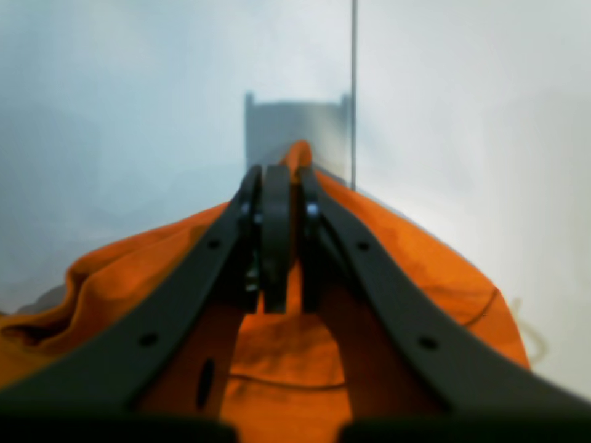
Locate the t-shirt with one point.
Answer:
(415, 264)

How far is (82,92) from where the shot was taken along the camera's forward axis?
0.350ft

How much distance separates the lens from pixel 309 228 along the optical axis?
3.60 inches

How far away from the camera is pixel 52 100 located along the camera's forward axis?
107 millimetres

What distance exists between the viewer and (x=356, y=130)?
11.3 centimetres

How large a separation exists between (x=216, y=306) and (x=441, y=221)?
3.55 inches

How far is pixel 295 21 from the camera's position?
0.331 ft

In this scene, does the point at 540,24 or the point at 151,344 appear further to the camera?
the point at 540,24

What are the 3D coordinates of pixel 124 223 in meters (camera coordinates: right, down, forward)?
(-0.064, 0.001, 0.124)

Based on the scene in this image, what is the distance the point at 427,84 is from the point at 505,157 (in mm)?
37

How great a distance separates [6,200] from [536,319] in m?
0.211

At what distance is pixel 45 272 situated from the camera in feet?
0.432

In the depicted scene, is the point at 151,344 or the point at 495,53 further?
the point at 495,53

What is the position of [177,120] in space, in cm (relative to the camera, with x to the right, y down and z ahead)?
(-3.9, -3.3, 11.1)

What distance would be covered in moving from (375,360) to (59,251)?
0.125 m

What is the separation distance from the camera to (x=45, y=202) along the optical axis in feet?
0.395

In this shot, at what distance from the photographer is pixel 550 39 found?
10.3 cm
